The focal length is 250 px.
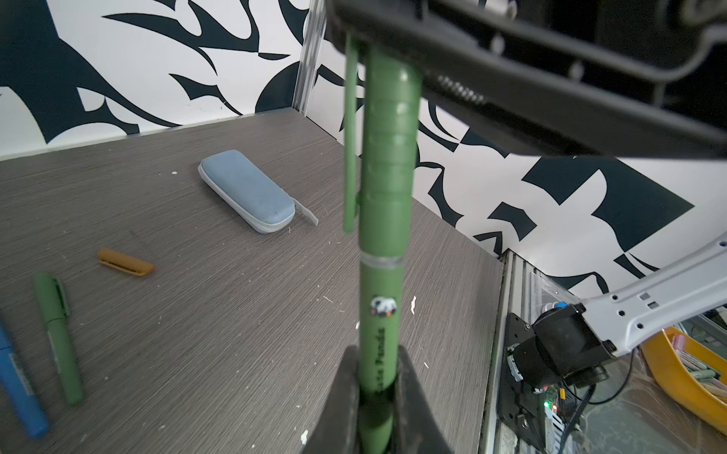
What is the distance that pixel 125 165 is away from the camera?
40.2 centimetres

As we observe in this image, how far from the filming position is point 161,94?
1.580ft

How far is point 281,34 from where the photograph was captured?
624 millimetres

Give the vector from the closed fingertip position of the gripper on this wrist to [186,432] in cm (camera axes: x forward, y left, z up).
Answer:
(14.3, 17.3, -13.8)

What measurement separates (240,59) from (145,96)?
0.204 m

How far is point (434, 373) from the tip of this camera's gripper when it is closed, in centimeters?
33.3

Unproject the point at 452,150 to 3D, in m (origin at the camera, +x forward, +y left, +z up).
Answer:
(0.643, -0.202, 0.157)

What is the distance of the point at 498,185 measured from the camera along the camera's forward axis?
2.049 feet

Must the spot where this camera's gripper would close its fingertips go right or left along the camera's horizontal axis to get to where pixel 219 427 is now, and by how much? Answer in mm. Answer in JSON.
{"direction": "left", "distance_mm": 150}

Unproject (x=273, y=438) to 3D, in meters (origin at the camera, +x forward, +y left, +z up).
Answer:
(0.257, 0.101, -0.211)

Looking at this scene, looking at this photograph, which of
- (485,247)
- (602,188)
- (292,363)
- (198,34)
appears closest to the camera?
(292,363)

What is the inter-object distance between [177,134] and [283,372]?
0.465 m

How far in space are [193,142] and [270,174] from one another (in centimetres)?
15.4

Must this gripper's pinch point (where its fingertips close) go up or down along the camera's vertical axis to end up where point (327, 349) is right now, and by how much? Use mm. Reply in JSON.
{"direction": "down", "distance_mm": 113}

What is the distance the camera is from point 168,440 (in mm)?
230

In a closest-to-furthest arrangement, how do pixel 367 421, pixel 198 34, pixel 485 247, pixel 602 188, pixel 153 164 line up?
1. pixel 367 421
2. pixel 153 164
3. pixel 198 34
4. pixel 602 188
5. pixel 485 247

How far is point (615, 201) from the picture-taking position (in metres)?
0.531

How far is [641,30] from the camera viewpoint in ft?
0.168

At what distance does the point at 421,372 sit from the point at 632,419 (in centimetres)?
42.2

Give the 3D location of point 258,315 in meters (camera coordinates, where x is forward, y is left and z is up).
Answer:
(0.330, 0.149, -0.121)

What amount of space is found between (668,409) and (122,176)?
3.474 feet

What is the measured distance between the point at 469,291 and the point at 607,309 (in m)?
0.220

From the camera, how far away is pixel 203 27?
0.479 meters

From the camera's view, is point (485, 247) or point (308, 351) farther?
point (485, 247)

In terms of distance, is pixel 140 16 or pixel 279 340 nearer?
pixel 279 340

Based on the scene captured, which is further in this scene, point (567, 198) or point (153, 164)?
point (567, 198)

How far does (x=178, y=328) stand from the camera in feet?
0.943
